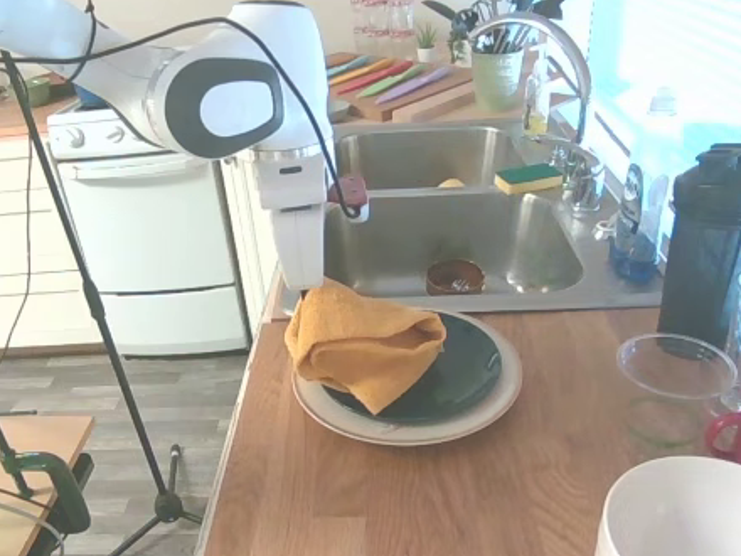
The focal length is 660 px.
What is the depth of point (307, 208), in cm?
62.3
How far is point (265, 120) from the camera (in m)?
0.59
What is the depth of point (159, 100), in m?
0.58
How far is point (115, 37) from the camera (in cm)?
62.5
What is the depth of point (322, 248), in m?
0.62
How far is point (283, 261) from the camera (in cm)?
62.6
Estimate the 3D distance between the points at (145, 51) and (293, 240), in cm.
23.8
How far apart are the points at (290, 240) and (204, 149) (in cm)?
11.3
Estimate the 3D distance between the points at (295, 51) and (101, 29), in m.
0.18
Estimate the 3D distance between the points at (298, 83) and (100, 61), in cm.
18.9
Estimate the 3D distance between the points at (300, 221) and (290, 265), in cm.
4.3
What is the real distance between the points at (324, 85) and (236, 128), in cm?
10.7
